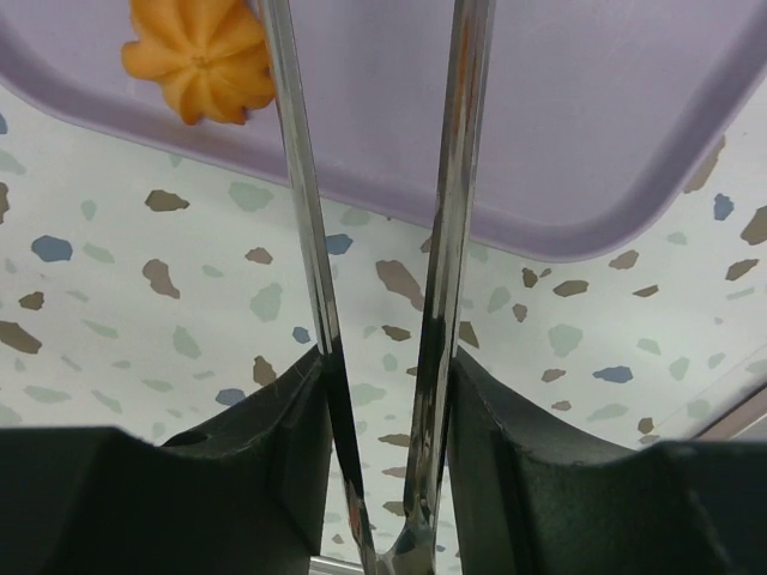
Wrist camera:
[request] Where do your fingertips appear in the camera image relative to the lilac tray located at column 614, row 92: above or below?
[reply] below
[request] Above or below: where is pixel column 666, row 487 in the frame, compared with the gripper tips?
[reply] below
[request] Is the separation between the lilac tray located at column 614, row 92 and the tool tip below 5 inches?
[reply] yes
